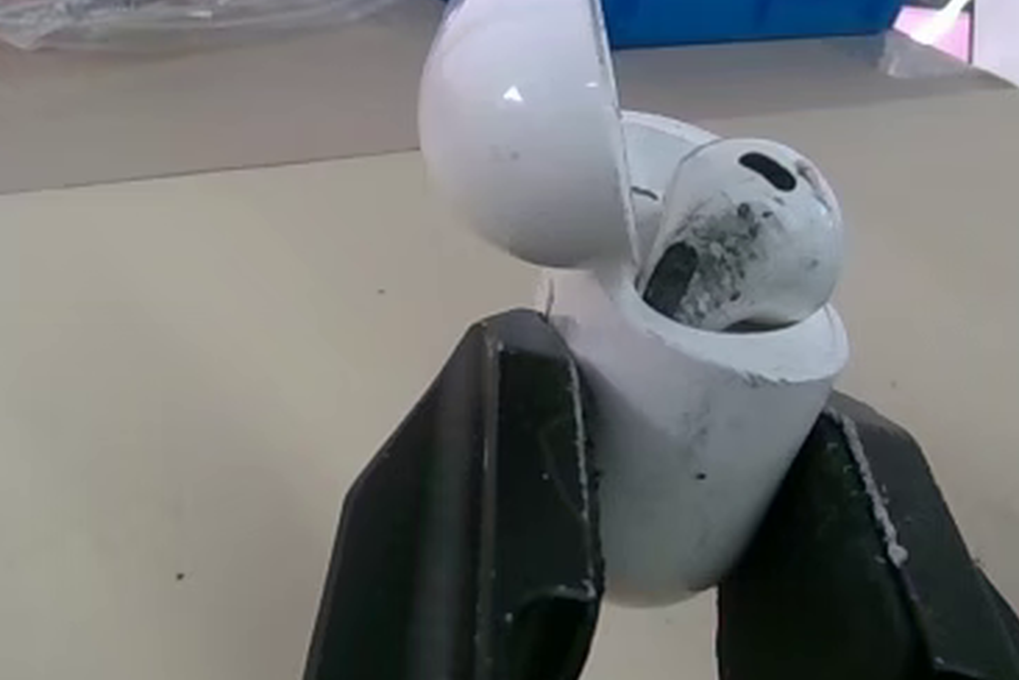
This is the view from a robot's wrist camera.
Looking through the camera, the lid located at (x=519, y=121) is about 0.07 m away.
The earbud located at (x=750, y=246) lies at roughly 0.07 m from the camera.
